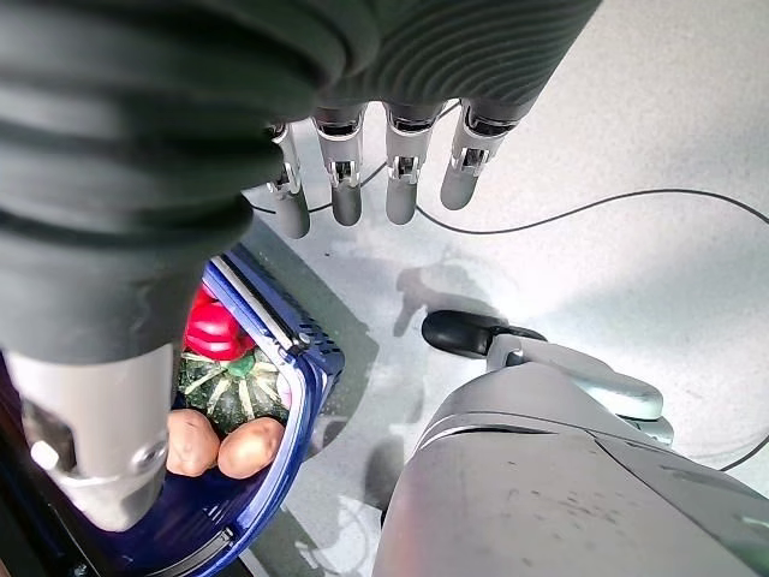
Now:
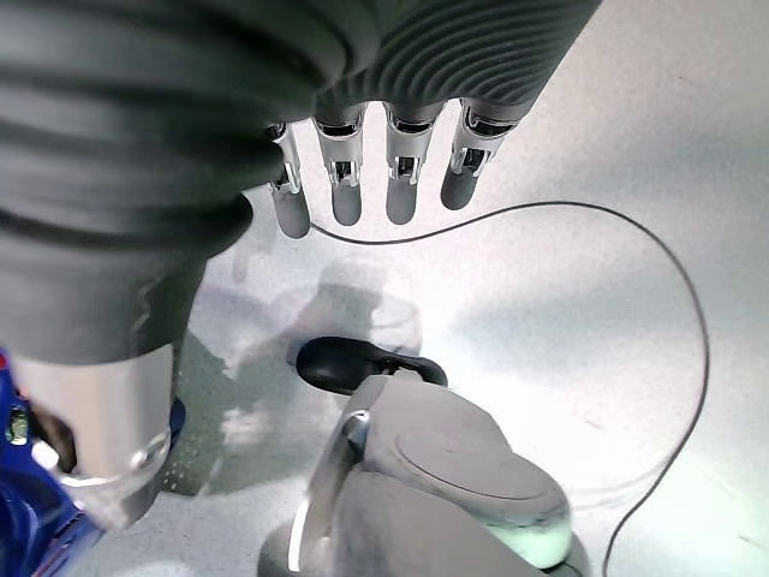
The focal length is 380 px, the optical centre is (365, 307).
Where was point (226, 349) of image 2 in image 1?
[368, 316]
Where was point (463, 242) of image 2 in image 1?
[568, 229]
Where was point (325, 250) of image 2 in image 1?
[445, 240]
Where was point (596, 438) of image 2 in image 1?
[697, 407]
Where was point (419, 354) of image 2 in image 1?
[526, 325]
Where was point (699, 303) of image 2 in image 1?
out of view
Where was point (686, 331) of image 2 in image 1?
out of view
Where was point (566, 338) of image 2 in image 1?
[669, 315]
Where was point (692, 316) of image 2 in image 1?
out of view
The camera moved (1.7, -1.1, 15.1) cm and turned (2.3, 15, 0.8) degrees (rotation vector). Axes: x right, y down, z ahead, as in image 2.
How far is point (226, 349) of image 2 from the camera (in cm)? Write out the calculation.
Same point in image 1: (368, 316)
Lens distortion: small
Without the rotation = (368, 316) rotated by (-2.3, -15, -0.8) degrees = (267, 333)
Disparity in x = 267 - 226 = 41 px
Pixels from centre = 267 - 365 = -98 px
Depth = (focal length * move right - pixels from centre * move ahead) / disparity = (380 * 1.7 - (-98) * 15.1) / 41 = (646 - (-1479.8)) / 41 = 2125.8 / 41 = 51.8 cm
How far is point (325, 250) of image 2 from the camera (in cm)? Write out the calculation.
Same point in image 1: (445, 240)
Lens distortion: small
Without the rotation = (445, 240) rotated by (-2.3, -15, -0.8) degrees = (343, 256)
Disparity in x = 343 - 325 = 18 px
Pixels from centre = 343 - 365 = -22 px
Depth = (focal length * move right - pixels from centre * move ahead) / disparity = (380 * 1.7 - (-22) * 15.1) / 18 = (646 - (-332.2)) / 18 = 978.2 / 18 = 54.3 cm
